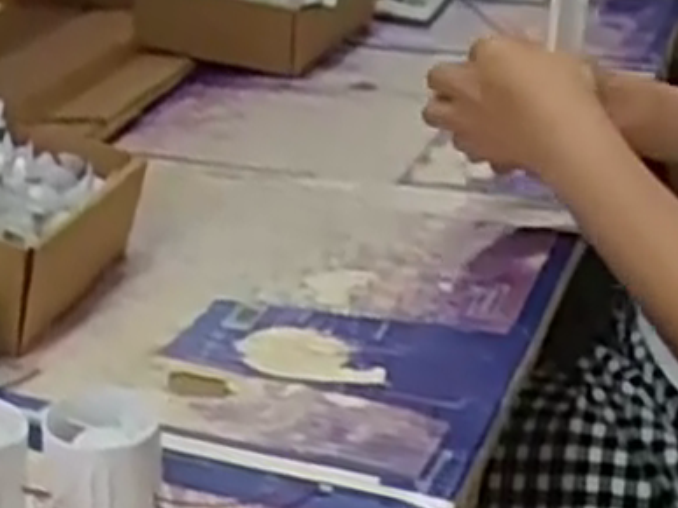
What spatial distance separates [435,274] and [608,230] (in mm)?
140

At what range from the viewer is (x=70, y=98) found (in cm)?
132.3

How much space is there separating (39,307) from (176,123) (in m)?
0.407

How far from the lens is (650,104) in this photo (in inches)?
36.69

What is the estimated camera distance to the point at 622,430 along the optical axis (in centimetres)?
83.0

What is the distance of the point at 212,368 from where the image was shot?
0.716 meters

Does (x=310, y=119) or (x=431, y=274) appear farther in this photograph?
(x=310, y=119)

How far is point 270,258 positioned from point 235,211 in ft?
0.208

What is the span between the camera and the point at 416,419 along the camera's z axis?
0.667 meters

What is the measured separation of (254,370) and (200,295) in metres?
0.112

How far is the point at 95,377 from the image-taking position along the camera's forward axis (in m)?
0.708

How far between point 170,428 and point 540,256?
0.314 metres

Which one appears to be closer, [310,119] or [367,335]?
[367,335]

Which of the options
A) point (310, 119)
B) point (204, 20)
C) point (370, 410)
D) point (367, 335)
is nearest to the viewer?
point (370, 410)

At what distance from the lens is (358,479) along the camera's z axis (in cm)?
62.0

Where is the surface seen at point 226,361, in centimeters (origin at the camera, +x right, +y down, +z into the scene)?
(-6.2, 5.9, 72.7)

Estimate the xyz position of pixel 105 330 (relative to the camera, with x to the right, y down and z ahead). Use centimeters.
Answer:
(-13.4, 4.4, 75.7)

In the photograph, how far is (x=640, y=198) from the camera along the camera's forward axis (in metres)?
0.706

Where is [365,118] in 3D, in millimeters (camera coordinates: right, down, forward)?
(22, -114, 1114)

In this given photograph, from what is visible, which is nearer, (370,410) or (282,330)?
(370,410)

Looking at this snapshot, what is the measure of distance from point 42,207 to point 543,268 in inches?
12.58

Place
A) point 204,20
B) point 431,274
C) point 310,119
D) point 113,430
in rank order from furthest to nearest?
point 204,20
point 310,119
point 431,274
point 113,430

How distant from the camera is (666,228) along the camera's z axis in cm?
69.0
